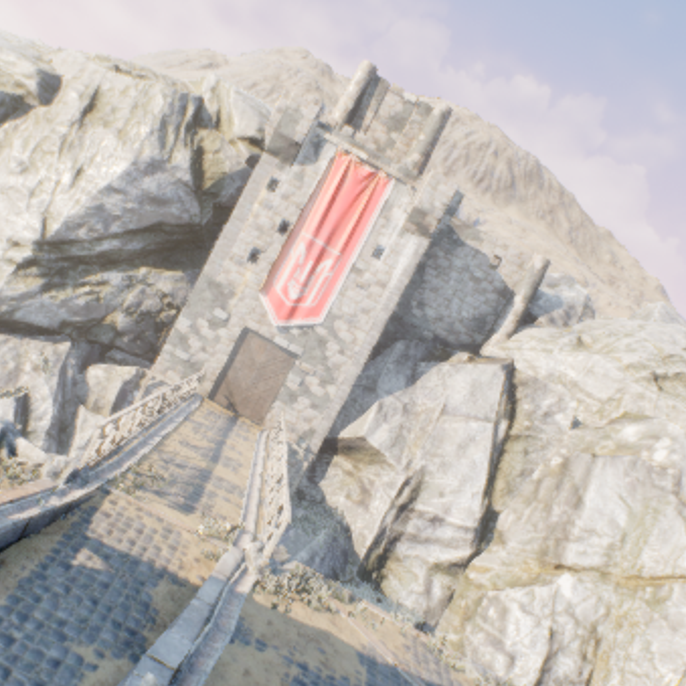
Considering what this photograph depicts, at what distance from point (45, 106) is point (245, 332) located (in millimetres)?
16096

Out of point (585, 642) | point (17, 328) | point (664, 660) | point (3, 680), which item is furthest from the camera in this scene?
point (17, 328)

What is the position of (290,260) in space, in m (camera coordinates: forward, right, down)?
(31.25, -2.62, -3.95)

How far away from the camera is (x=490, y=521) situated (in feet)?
97.0

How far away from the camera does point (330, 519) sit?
30046 mm

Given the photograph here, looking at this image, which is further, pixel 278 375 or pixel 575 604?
pixel 278 375

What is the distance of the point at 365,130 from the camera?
121 feet

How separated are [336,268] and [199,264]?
720cm

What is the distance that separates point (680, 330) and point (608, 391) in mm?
7346

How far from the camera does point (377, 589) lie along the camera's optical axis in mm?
28382

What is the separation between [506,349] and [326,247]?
11.0 metres

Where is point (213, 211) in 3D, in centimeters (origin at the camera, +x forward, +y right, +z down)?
(3270, -663, -661)

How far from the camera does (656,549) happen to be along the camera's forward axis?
80.4ft

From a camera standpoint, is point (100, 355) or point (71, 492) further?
point (100, 355)

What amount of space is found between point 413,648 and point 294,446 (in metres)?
18.2

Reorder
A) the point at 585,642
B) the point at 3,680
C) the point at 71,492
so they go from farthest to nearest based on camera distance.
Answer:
the point at 585,642, the point at 71,492, the point at 3,680

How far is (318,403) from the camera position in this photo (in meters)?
31.7

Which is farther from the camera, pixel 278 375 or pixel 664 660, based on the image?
pixel 278 375

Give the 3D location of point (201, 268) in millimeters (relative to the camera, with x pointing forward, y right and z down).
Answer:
(32860, -7315, -3791)

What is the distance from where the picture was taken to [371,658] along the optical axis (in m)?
12.0

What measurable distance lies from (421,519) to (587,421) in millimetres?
9300

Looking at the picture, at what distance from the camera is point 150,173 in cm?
3099

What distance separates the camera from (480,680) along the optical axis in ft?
45.0
